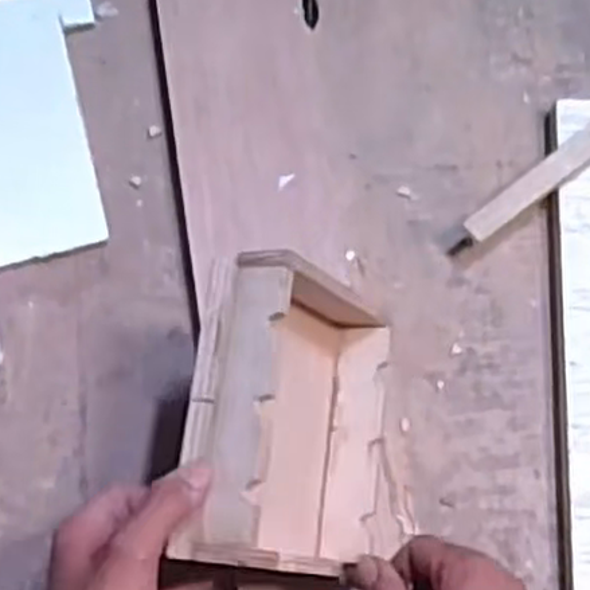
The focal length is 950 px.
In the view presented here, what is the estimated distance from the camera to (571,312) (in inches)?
24.90

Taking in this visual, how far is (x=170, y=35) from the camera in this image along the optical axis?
675 millimetres

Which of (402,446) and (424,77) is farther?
(424,77)

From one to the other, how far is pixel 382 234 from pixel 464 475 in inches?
6.79

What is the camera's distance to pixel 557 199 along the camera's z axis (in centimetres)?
65.4

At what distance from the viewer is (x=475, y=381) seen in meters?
0.634

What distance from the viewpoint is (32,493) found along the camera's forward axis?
0.601m

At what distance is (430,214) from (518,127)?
3.72 inches

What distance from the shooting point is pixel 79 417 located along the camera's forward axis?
61.6 cm

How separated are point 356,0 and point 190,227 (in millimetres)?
222

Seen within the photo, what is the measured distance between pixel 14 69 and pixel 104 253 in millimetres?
152

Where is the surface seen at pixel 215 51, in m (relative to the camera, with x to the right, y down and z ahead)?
(-0.056, -0.172, 0.674)

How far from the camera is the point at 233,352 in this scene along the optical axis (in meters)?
0.496

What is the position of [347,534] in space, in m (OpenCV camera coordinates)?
(0.032, 0.145, 0.573)

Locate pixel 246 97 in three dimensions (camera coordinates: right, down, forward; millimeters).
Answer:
(-34, -139, 669)

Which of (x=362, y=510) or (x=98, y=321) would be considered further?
(x=98, y=321)

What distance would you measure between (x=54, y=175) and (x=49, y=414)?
0.167 meters

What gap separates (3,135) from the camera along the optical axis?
0.661 meters

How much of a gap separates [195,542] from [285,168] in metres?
0.284

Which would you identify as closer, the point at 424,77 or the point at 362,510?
the point at 362,510

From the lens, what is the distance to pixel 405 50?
700 millimetres
